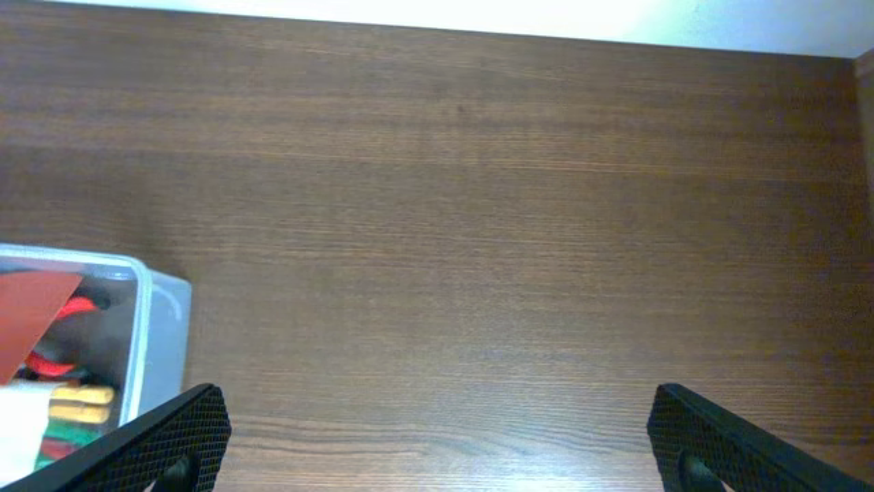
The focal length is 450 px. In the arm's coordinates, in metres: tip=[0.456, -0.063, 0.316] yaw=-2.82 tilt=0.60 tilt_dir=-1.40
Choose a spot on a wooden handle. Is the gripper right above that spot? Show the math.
Wooden handle: pixel (77, 414)
Where the gripper would land: (399, 339)
Gap right in the picture ≈ -0.257 m
Gap up in the picture ≈ -0.059 m
Picture right, in the arm's axes = (cos(yaw), sin(yaw)) = (cos(-2.82), sin(-2.82)) = (-0.949, -0.316)
Picture up, in the arm's axes = (-sin(yaw), cos(yaw)) = (0.316, -0.949)
Move = gap right * picture right + gap up * picture up = -0.257 * (-0.949, -0.316) + (-0.059) * (0.316, -0.949) = (0.225, 0.137) m
Target = tip + move = (0.456, -0.063) + (0.225, 0.137) = (0.681, 0.074) m
Distance to move = sqrt(0.225^2 + 0.137^2) = 0.263 m
Lined up (within 0.02 m)? 0.263 >= 0.02, so no
